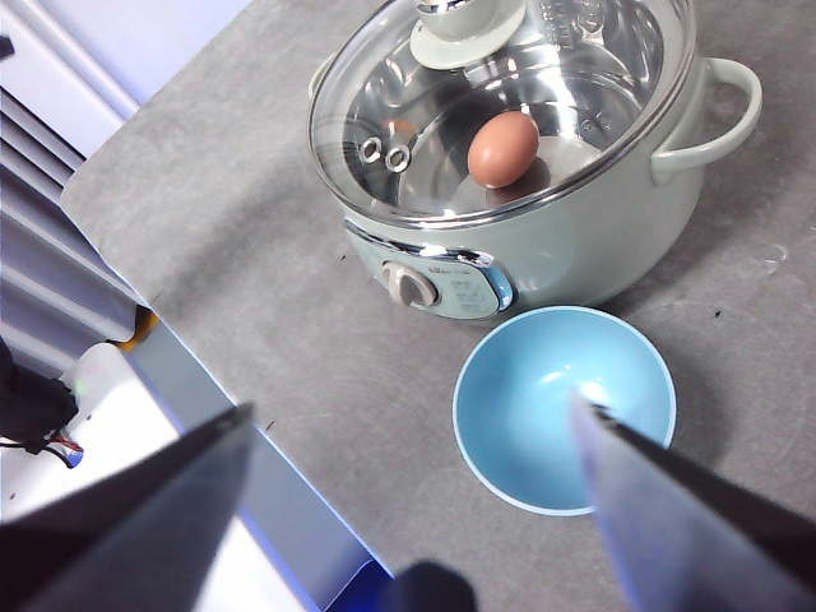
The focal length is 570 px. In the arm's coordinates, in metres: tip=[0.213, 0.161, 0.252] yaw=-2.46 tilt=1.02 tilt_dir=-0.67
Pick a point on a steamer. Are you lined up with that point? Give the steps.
Steamer: at (599, 242)
Going straight down, the gripper lands at: (556, 591)
Gap right in the picture ≈ 0.057 m
Gap up in the picture ≈ 0.158 m
Picture right, in the arm's axes = (cos(yaw), sin(yaw)) = (cos(-2.46), sin(-2.46)) = (-0.777, -0.630)
Picture up, in the arm's axes = (-sin(yaw), cos(yaw)) = (0.630, -0.777)
Move = gap right × picture right + gap up × picture up = 0.057 × (-0.777, -0.630) + 0.158 × (0.630, -0.777) = (0.055, -0.159) m
New position = tip + move = (0.213, 0.161) + (0.055, -0.159) = (0.268, 0.002) m
Length of the move = √(0.055² + (-0.159)²) = 0.168 m
Lined up (within 0.02 m)? 0.168 ≥ 0.02, so no
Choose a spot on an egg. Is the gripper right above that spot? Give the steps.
Egg: at (501, 149)
Going straight down, the gripper lands at: (556, 591)
Gap right in the picture ≈ 0.009 m, after correcting for the viewing angle (in raw pixels, the point is left of the landing spot)
Gap up in the picture ≈ 0.253 m
Picture right, in the arm's axes = (cos(yaw), sin(yaw)) = (cos(-2.46), sin(-2.46)) = (-0.777, -0.630)
Picture up, in the arm's axes = (-sin(yaw), cos(yaw)) = (0.630, -0.777)
Move = gap right × picture right + gap up × picture up = 0.009 × (-0.777, -0.630) + 0.253 × (0.630, -0.777) = (0.152, -0.202) m
New position = tip + move = (0.213, 0.161) + (0.152, -0.202) = (0.365, -0.041) m
Length of the move = √(0.152² + (-0.202)²) = 0.253 m
Lined up (within 0.02 m)? 0.253 ≥ 0.02, so no
